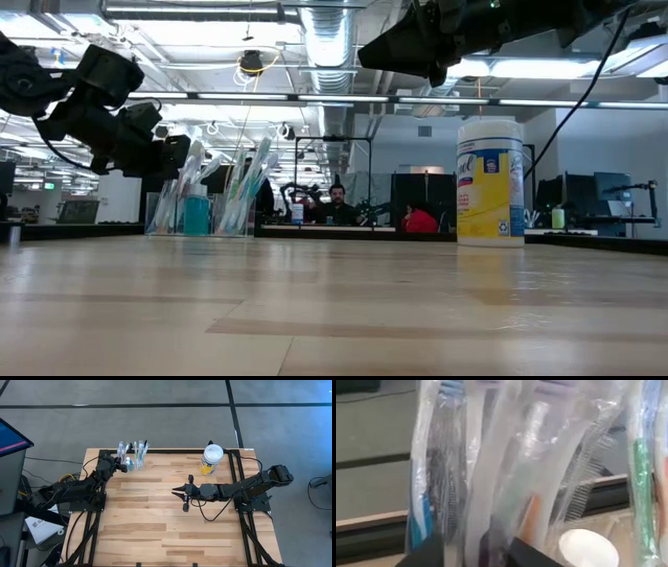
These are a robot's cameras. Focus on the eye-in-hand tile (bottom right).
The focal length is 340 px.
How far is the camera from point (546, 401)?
99 millimetres

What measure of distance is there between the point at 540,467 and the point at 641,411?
9.2cm

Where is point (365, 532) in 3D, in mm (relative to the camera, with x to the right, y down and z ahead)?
(-96, 42, 227)

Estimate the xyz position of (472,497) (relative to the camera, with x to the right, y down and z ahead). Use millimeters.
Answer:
(-9, 7, 99)

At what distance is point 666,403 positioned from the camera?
17.5 centimetres

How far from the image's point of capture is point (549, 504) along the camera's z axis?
0.106 meters

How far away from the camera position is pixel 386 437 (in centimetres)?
211.0

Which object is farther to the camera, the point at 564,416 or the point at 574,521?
the point at 574,521

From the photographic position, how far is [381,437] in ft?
6.897

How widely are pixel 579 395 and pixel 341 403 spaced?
2692 millimetres

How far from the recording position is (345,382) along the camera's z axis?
257.3 centimetres

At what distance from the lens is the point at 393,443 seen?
2059mm

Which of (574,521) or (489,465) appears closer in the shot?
(489,465)

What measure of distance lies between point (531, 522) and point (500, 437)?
2.8 centimetres

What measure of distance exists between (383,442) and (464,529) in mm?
2099

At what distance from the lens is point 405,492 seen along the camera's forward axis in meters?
1.692

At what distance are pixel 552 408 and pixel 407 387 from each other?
292.9cm

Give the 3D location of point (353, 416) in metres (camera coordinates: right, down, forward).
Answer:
(-1.057, -0.413, 2.300)

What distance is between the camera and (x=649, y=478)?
174mm

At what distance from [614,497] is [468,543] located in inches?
9.38
